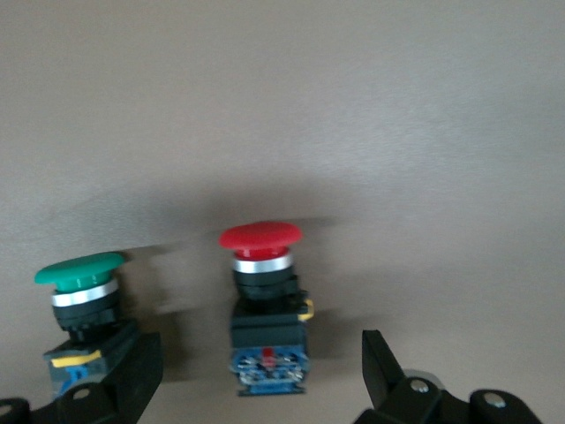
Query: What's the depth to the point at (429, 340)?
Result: 18.3 cm
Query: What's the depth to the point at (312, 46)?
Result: 17.3 cm
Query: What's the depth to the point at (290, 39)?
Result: 17.3 cm
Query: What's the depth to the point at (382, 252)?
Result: 18.0 cm
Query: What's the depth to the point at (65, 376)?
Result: 15.9 cm
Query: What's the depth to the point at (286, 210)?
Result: 18.2 cm
